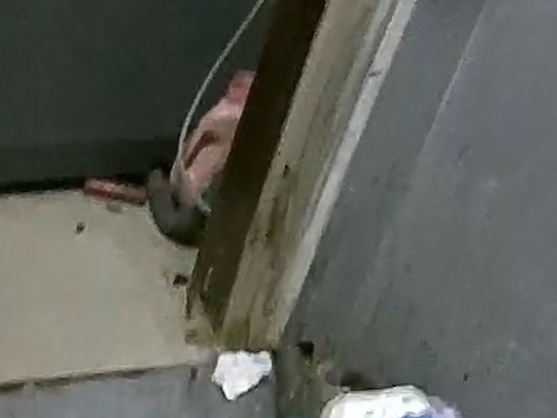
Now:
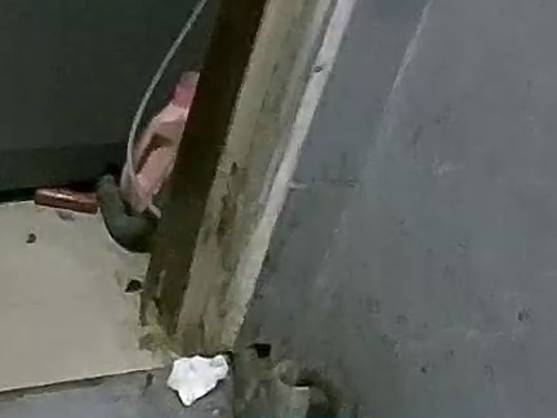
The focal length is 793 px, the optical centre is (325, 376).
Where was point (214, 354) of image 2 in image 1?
[259, 350]
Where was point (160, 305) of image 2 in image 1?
[206, 300]
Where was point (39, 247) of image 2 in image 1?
[87, 237]
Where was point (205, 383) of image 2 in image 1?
[249, 379]
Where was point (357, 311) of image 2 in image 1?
[400, 316]
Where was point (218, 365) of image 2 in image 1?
[262, 362]
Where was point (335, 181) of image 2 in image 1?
[384, 186]
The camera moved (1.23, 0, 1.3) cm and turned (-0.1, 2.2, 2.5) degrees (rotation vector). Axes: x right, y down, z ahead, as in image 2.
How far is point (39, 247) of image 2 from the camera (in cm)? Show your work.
Match in image 1: (87, 237)
Lens distortion: too large to triangulate
Depth ≈ 106.1 cm
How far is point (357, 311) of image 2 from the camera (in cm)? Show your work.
Match in image 1: (400, 316)
Lens distortion: small
Without the rotation = (400, 316) rotated by (0.1, -2.2, -2.5) degrees = (367, 312)
Disparity in x = 367 - 357 = 10 px
Pixels from centre = 367 - 325 = 42 px
Depth = (focal length × move right - pixels from centre × move ahead) / disparity = (793 × 1.23 - 42 × 1.3) / 10 = (975.39 - 54.6) / 10 = 920.79 / 10 = 92.1 cm
